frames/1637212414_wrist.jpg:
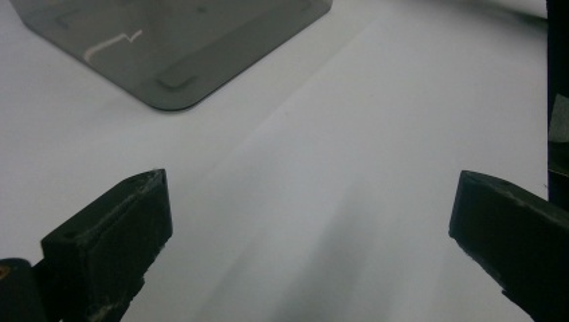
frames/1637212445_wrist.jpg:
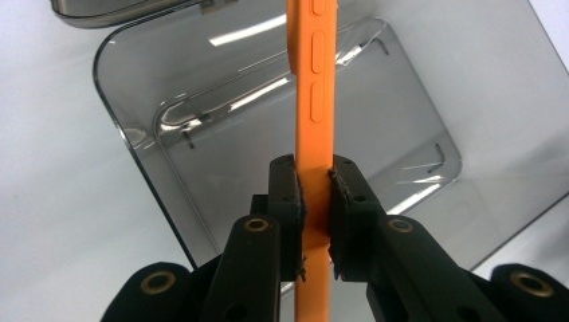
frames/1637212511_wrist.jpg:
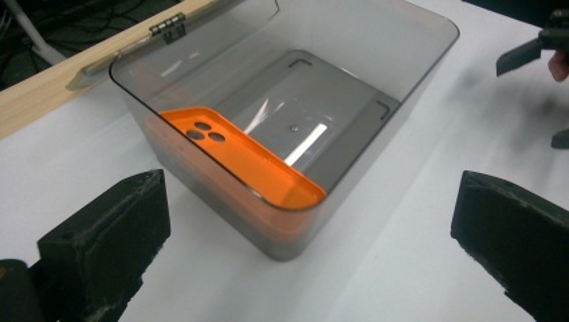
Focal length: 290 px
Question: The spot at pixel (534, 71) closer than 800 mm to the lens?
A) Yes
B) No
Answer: A)

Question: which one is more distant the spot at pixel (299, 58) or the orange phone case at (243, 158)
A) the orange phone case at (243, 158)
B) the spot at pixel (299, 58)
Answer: B)

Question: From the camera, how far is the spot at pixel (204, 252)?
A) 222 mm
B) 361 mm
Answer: A)

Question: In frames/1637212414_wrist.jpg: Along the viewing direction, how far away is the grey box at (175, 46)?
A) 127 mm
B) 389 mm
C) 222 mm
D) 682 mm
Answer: C)

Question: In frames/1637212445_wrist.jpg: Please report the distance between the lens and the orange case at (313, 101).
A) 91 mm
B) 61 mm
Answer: A)

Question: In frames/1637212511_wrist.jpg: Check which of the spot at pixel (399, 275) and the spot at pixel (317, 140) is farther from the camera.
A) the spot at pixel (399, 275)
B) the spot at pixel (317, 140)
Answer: B)

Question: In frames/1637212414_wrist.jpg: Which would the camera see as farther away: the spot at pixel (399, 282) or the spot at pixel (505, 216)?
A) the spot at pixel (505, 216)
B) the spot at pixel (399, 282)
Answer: B)

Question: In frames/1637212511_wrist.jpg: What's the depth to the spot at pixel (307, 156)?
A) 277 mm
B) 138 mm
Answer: A)

